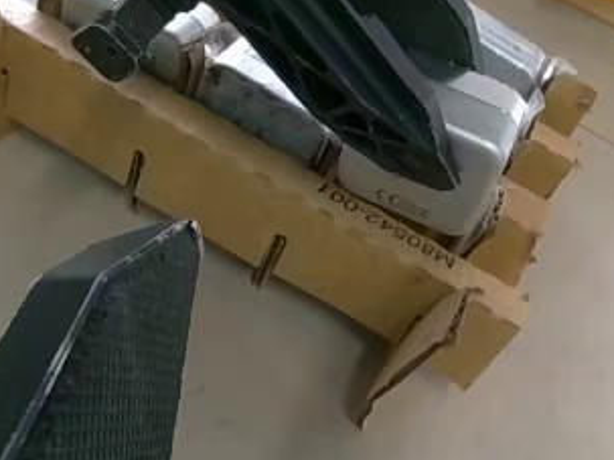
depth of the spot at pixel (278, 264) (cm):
23.6
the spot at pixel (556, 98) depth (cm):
28.8
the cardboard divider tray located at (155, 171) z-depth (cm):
23.2
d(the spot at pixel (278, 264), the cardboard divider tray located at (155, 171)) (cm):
4.4
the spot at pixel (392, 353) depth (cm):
23.0
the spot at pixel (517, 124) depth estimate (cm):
23.2
